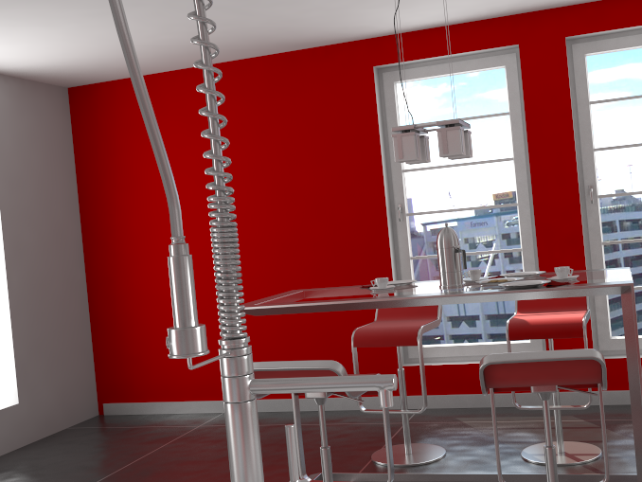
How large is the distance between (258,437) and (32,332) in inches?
212

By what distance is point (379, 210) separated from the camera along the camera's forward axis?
5869 millimetres

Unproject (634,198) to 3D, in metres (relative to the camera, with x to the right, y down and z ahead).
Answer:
(2.05, -0.28, 5.42)

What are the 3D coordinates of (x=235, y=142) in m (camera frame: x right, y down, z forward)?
(-0.63, -0.73, 6.21)

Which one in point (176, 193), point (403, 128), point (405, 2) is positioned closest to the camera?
point (176, 193)

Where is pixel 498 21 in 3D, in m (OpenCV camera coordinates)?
(1.18, -1.46, 5.54)

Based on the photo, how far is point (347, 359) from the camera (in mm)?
6000

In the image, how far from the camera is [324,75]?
235 inches

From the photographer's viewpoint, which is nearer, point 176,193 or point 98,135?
point 176,193

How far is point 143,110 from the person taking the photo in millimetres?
895

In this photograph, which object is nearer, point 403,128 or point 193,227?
point 403,128

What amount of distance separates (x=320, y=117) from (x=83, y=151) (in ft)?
6.51

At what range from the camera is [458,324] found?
19.2 feet

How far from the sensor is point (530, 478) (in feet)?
13.1

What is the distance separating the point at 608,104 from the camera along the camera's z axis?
17.9 ft

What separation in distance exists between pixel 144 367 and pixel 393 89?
2.86m

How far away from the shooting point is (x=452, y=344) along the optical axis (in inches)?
231

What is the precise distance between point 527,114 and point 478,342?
5.22 feet

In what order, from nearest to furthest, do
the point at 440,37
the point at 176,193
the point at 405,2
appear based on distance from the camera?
1. the point at 176,193
2. the point at 405,2
3. the point at 440,37

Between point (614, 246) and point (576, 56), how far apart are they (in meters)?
1.28

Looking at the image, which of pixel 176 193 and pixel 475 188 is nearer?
pixel 176 193

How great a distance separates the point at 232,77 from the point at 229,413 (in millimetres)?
5373

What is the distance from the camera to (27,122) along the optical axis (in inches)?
243
